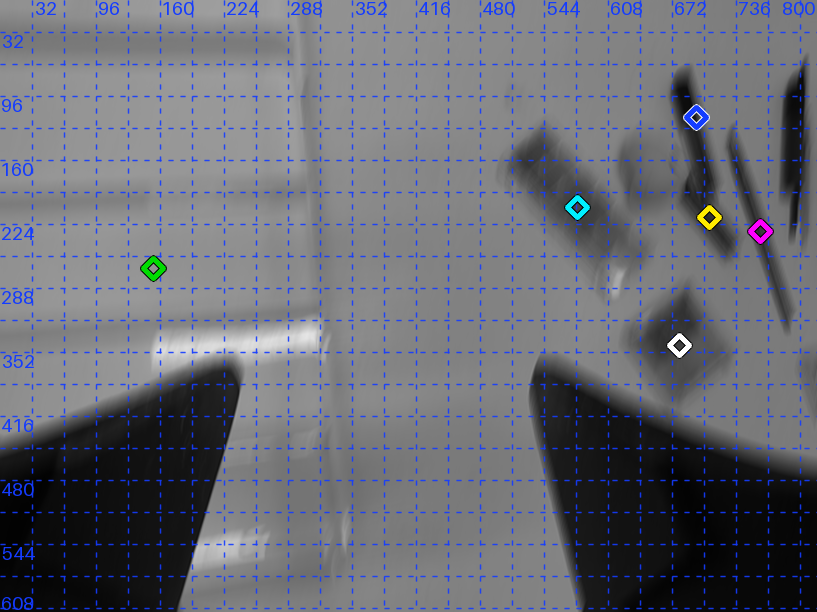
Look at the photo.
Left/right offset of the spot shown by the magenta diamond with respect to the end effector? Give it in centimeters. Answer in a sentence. The horizontal offset in the image from the tool tip to the spot shown by the magenta diamond is 29.4cm right.
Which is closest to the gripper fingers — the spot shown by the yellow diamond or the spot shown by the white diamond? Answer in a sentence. Relative to the fingertips, the closer of the spot shown by the yellow diamond and the spot shown by the white diamond is the spot shown by the white diamond.
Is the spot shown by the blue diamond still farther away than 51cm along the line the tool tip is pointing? Nope
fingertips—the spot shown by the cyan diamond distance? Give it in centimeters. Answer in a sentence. The distance from the fingertips to the spot shown by the cyan diamond is 27.8cm.
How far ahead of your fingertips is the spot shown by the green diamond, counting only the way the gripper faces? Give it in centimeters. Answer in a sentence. Projected onto the approach axis, the distance from the fingertips to the spot shown by the green diamond comes to 13.6cm.
